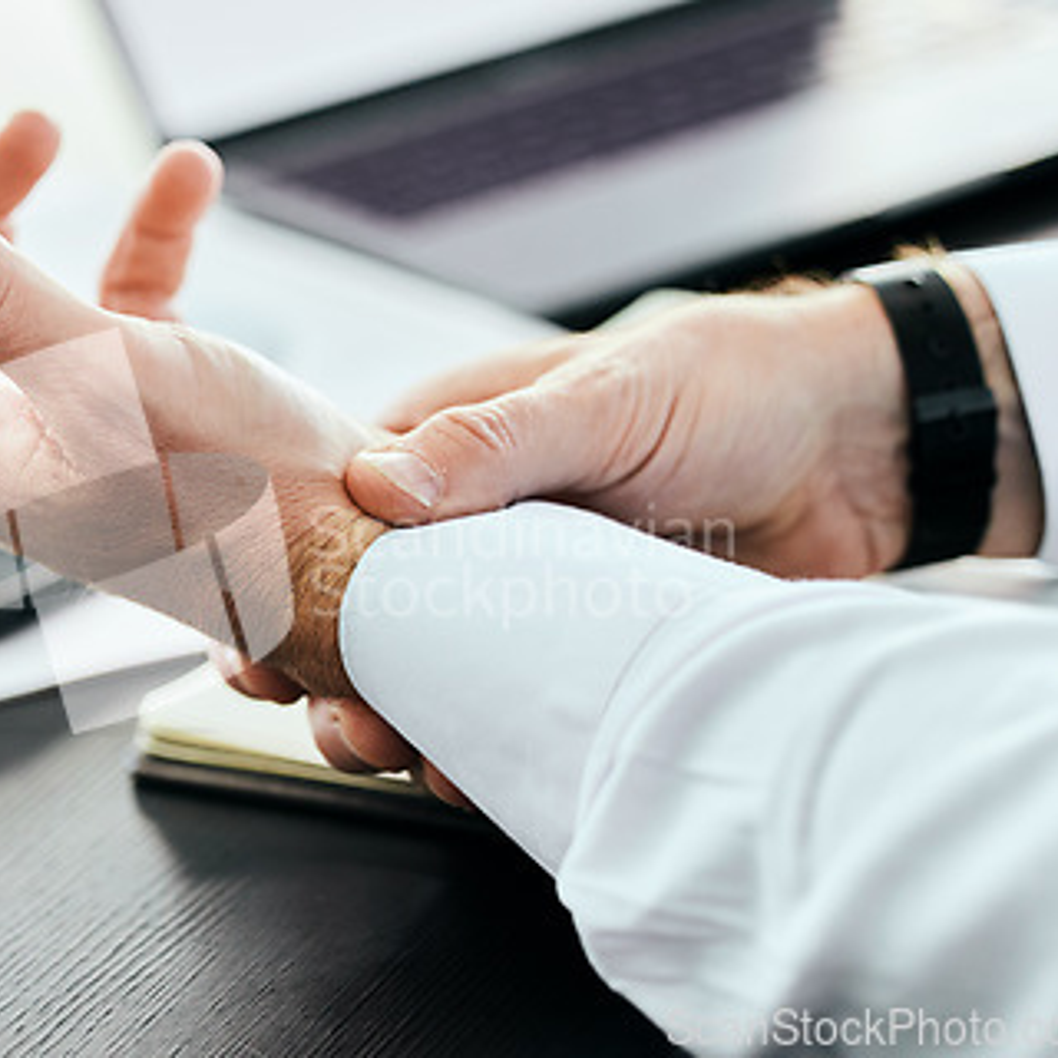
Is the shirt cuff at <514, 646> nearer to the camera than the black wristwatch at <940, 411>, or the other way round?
The shirt cuff
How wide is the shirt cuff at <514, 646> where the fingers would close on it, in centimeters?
7.9 cm
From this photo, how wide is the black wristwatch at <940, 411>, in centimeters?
2.1 cm
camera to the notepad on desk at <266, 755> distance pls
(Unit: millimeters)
540 mm
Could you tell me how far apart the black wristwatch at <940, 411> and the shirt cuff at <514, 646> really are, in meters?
0.182 m
